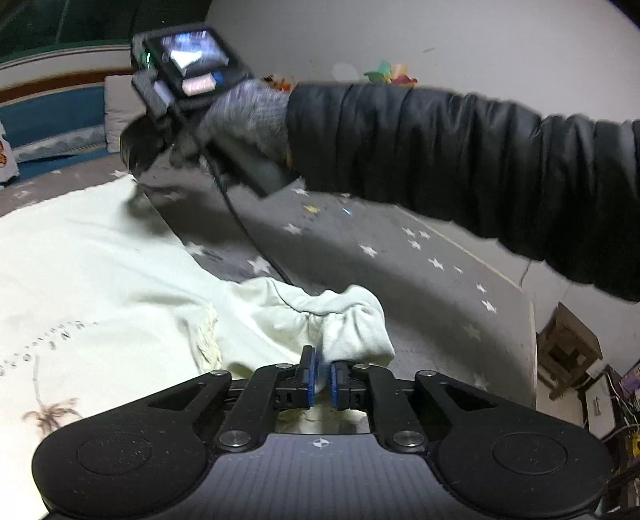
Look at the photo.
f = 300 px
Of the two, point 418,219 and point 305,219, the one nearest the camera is point 305,219.
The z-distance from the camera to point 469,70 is 1.081 m.
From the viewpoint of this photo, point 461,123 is 0.175 m away.
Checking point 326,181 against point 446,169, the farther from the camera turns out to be point 326,181.
